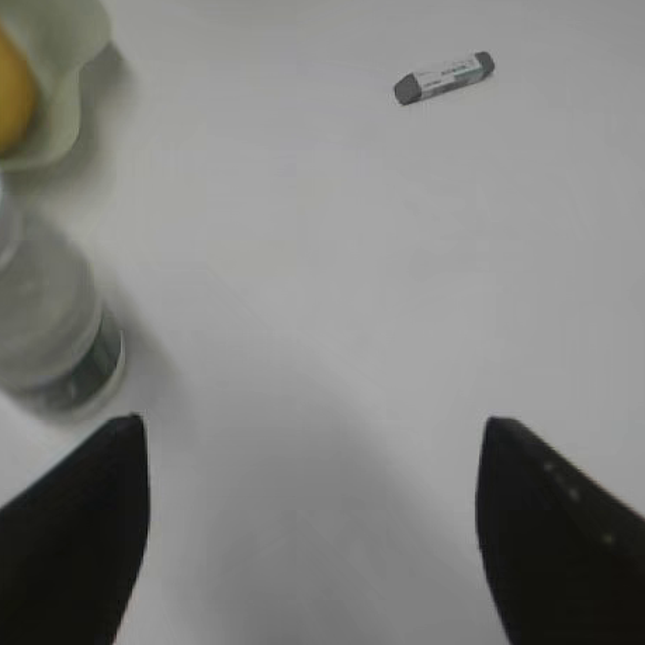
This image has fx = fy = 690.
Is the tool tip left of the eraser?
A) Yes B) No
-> A
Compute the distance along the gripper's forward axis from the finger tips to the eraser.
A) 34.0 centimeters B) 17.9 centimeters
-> A
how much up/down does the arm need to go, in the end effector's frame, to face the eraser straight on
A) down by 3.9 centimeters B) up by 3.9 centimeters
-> B
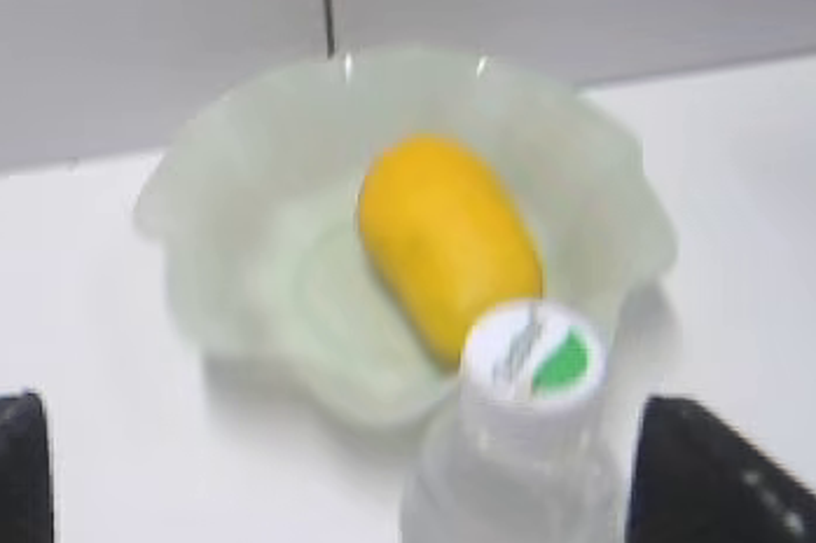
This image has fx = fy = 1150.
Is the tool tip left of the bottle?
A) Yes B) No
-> A
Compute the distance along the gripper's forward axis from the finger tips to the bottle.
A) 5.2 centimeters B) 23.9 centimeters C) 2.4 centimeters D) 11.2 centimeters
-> D
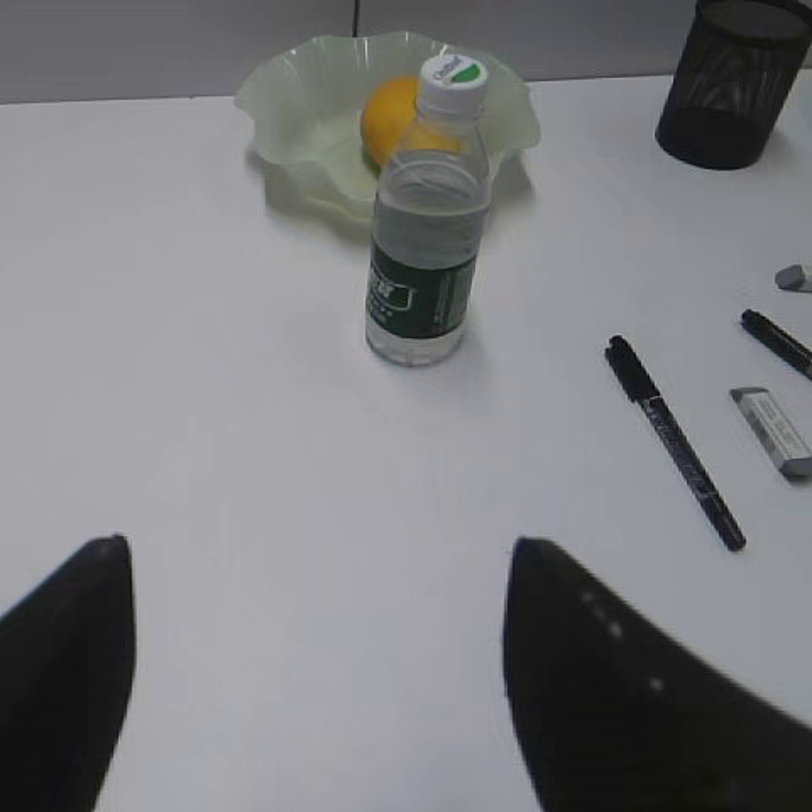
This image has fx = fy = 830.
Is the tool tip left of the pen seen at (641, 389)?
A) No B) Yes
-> B
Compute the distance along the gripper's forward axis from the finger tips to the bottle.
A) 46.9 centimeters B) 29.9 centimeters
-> B
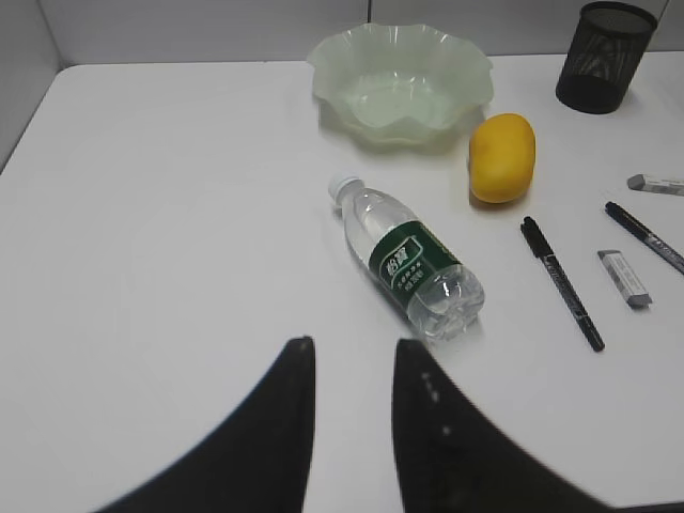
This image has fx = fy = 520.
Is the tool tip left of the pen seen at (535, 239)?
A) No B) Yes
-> B
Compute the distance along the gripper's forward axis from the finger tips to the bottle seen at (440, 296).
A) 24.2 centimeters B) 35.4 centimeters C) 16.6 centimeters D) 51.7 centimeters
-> A
